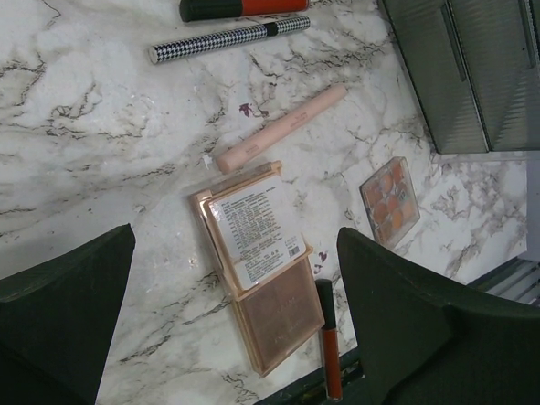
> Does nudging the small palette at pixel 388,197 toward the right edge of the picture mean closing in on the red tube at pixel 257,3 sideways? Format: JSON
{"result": "no"}
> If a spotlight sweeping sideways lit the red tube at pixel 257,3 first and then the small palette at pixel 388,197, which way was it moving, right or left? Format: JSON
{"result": "right"}
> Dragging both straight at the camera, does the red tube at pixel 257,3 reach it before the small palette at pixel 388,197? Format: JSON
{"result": "yes"}
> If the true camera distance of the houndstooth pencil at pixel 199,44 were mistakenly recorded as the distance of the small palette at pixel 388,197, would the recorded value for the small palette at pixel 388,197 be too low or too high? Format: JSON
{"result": "too low"}
